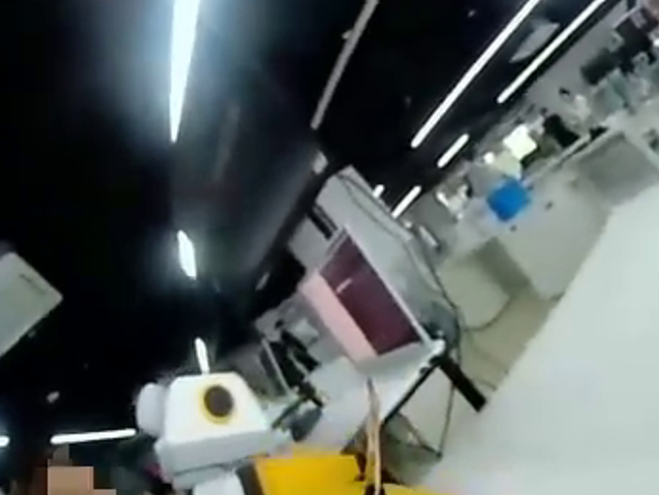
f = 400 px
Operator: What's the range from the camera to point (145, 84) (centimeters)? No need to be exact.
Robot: 231 centimeters.
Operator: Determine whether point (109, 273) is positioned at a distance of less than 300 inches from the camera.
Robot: Yes.
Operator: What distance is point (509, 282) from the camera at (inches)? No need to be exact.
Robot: 140 inches.
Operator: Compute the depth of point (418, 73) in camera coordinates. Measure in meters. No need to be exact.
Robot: 4.64 meters.
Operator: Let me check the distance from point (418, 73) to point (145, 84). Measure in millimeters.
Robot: 3420 millimeters.
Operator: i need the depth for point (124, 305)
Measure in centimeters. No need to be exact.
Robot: 380 centimeters.
